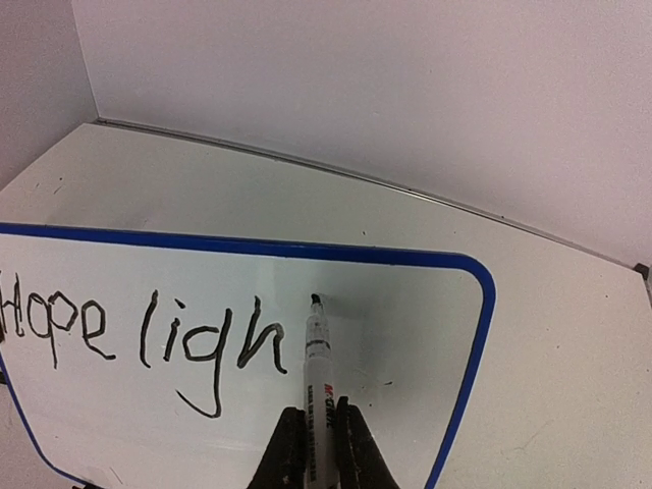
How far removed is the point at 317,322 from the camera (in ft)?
0.43

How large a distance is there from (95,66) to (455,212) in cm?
74.5

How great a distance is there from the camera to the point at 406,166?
507 millimetres

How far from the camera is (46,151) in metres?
0.56

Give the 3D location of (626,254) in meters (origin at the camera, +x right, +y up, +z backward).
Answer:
(0.518, -0.015, -0.435)

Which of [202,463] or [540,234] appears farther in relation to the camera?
[540,234]

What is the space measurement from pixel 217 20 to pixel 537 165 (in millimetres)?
505

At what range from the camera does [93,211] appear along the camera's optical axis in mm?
441

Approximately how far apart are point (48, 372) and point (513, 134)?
54.3 cm

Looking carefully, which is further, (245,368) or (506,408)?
(506,408)

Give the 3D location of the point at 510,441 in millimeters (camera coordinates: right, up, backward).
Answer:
(181, -185, -261)

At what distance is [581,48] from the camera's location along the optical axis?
0.933 feet

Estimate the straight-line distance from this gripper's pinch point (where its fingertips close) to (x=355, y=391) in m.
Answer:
0.07

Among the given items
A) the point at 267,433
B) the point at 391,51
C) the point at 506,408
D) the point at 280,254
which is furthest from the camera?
the point at 391,51

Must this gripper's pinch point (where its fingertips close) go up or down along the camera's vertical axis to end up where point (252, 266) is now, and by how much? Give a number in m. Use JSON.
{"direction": "up", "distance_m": 0.042}

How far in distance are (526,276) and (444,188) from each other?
0.602ft

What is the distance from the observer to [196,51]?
1.579 feet

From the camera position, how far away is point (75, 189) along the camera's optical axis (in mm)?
473

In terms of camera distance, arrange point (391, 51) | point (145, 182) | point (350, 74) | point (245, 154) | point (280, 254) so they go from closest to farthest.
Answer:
point (280, 254), point (391, 51), point (350, 74), point (145, 182), point (245, 154)

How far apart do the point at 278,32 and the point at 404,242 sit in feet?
1.09

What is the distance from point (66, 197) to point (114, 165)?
10.1 cm

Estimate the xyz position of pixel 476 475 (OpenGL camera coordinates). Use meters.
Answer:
(0.139, -0.202, -0.242)

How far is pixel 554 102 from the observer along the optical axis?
34.6 cm

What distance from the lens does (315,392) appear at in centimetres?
9.6

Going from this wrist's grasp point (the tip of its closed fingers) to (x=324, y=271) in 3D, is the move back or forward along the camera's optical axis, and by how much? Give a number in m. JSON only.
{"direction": "forward", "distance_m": 0.054}

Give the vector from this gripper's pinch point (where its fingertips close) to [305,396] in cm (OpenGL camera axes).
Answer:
(-0.6, 0.7, -0.3)

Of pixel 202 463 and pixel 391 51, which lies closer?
pixel 202 463
